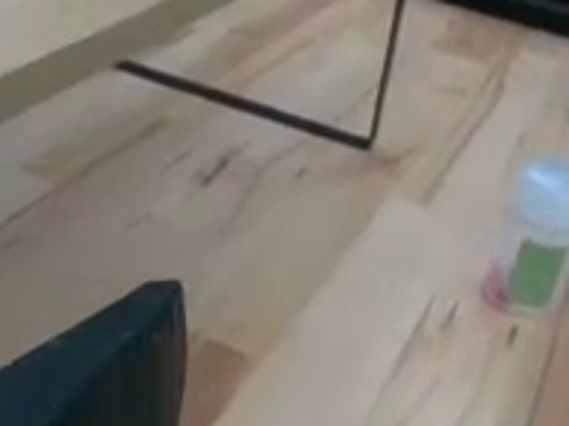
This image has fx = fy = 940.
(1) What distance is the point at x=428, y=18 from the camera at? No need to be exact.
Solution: 28 inches.
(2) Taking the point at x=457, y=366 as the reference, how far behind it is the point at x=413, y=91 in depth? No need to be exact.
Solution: 9 inches.
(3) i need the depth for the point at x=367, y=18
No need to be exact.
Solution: 27 inches.
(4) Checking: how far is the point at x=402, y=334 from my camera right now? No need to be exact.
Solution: 15 inches.
